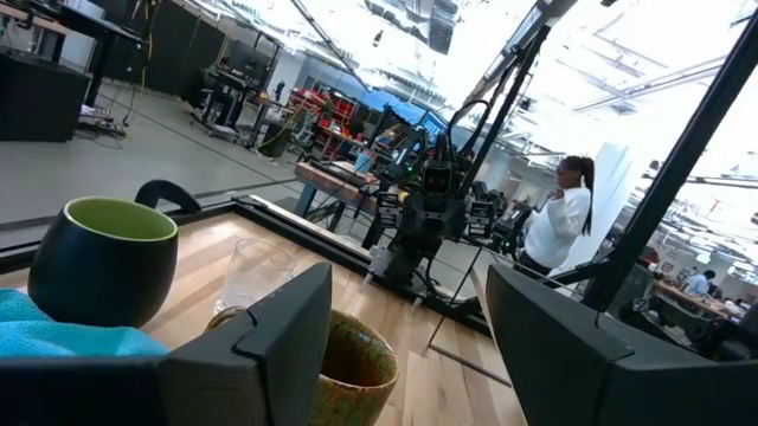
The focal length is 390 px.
Which horizontal and vertical shift centers the end effector on the turquoise cloth at (36, 336) (centimetres)? Use a full sentence.
The planar move that aligns the end effector with the turquoise cloth at (36, 336) is 25.7 cm left and 11.8 cm down.
